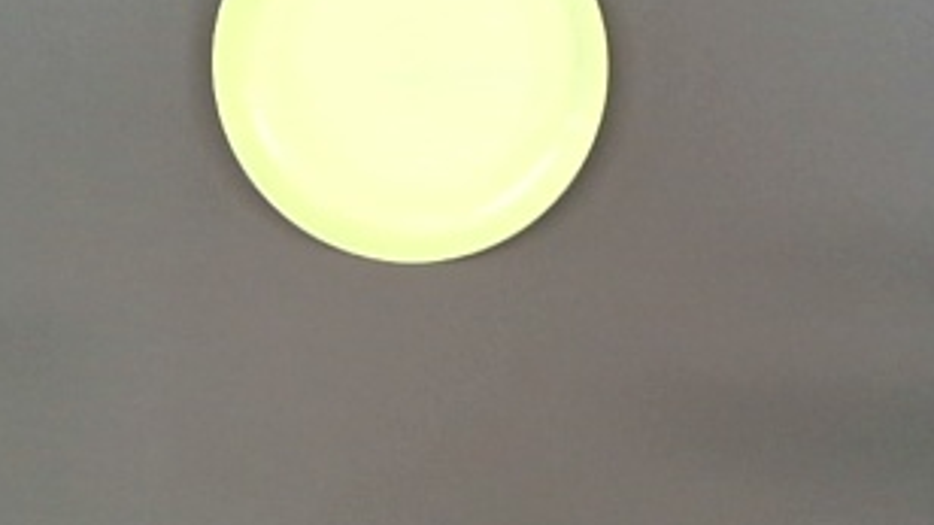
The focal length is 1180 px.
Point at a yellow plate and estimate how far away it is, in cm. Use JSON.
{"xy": [410, 65], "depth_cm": 56.0}
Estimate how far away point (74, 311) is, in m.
0.593
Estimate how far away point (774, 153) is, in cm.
57.1
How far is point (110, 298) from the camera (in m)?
0.591
